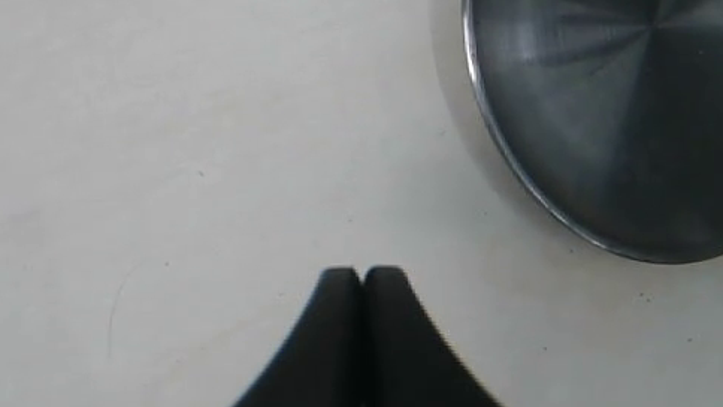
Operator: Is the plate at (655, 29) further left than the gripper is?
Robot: no
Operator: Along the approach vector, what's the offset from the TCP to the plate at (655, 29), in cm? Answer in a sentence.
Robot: Depth-wise, along the approach, the plate at (655, 29) lies in front of the fingers by 21.4 centimetres.
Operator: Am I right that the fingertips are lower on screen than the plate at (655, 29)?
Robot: Yes.
